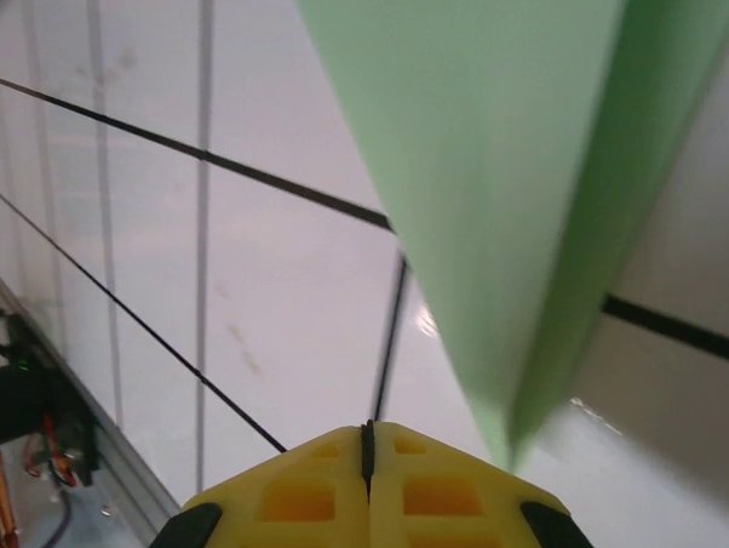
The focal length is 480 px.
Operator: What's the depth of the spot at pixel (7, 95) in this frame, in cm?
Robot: Roughly 34.3 cm.
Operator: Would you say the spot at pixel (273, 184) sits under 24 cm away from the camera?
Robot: Yes.
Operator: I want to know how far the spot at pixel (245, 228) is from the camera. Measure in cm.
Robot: Roughly 17.1 cm.
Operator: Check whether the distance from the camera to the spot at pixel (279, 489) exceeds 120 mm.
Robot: No.
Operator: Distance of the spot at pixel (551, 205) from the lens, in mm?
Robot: Roughly 98 mm.
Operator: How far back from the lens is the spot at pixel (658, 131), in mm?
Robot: Roughly 83 mm.
